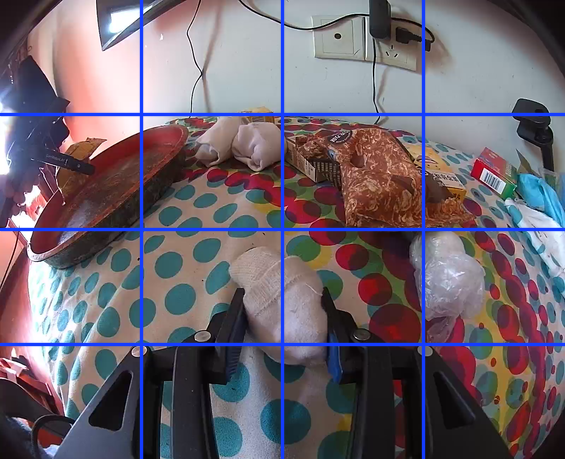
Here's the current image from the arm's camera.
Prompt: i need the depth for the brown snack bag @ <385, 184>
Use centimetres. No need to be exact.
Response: Roughly 11 cm

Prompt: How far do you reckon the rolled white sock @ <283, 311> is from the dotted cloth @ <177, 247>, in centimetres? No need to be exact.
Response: Roughly 12 cm

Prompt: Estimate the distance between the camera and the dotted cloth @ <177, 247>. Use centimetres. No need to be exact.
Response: Roughly 17 cm

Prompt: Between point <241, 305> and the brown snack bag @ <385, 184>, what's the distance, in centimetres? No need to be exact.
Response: Roughly 10 cm

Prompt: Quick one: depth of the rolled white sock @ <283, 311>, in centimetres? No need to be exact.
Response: Roughly 9 cm

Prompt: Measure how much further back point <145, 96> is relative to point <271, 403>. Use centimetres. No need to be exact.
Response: Roughly 35 cm

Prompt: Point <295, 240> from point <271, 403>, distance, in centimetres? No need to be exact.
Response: Roughly 11 cm

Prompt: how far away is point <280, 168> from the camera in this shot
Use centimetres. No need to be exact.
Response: Roughly 23 cm

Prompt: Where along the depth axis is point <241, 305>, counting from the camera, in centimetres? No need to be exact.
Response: Roughly 10 cm

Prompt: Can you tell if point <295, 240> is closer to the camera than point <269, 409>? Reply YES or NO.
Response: NO

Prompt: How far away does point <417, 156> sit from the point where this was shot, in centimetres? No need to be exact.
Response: Roughly 18 cm

